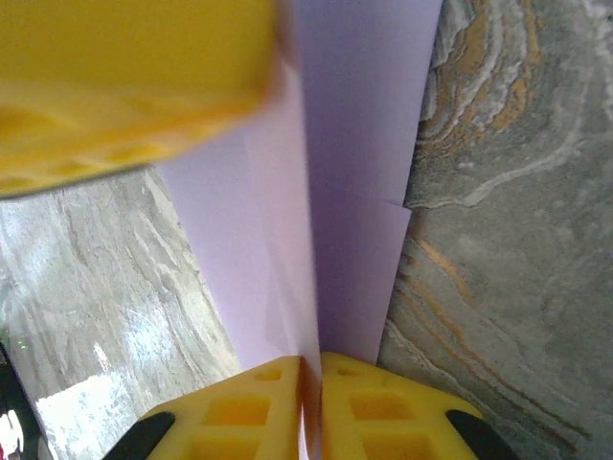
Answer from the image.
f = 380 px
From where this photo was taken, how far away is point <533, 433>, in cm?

It's 6.6 centimeters away.

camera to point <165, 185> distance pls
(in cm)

It's 13.5 centimeters away.

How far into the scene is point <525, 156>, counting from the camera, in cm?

The depth is 6.3 centimeters.

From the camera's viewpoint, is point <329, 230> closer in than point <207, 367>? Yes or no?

Yes.

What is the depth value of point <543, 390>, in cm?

It's about 6.4 centimeters away.

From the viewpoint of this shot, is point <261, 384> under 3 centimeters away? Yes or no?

No.

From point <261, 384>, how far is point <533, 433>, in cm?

5.0 centimeters or so.

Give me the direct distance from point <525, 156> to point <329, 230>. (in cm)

~4.0 centimeters

